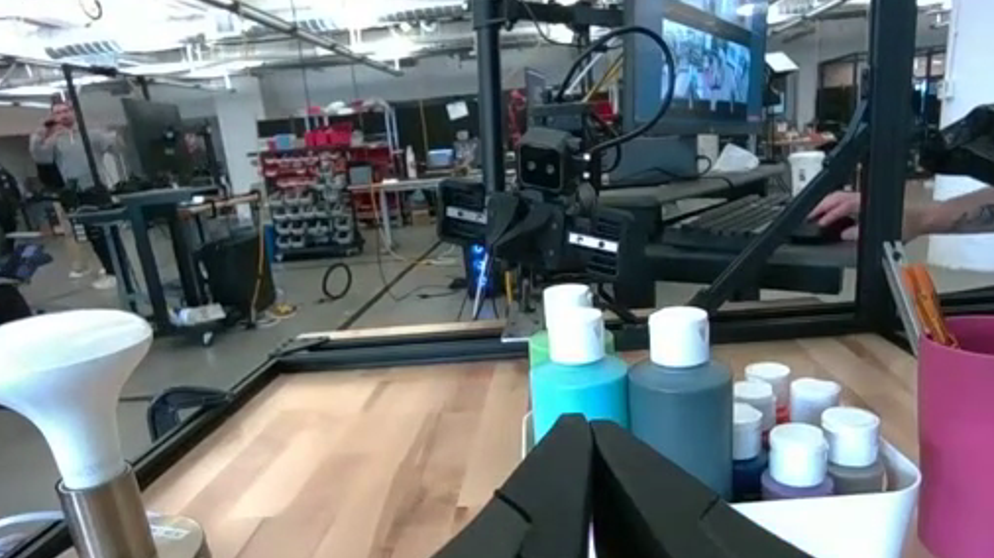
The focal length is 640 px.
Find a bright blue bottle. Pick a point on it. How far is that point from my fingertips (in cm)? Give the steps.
Where the fingertips would meet: at (589, 443), depth ≈ 11.0 cm
Bright blue bottle: at (578, 382), depth ≈ 29.0 cm
Ahead = object depth − fingertip depth = 29.0 − 11.0 = 18.0 cm
Right of the fingertips ≈ 1.2 cm
Down from the fingertips ≈ 0.4 cm
Straight-line distance = √(ahead² + right² + down²) = √(18.0² + 1.2² + 0.4²) = 18.0 cm
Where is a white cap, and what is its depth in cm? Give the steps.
Pixel: (796, 441)
Edge pixels: (797, 423), (797, 486)
Span in pixels = 486 − 423 = 63 px
Actual span ≈ 2.9 cm
Distance = focal length × actual span / span in pixels = 640 × 2.9 / 63 = 29.5 cm
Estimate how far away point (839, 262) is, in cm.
72.7
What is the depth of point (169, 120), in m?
3.828
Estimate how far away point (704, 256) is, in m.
0.734
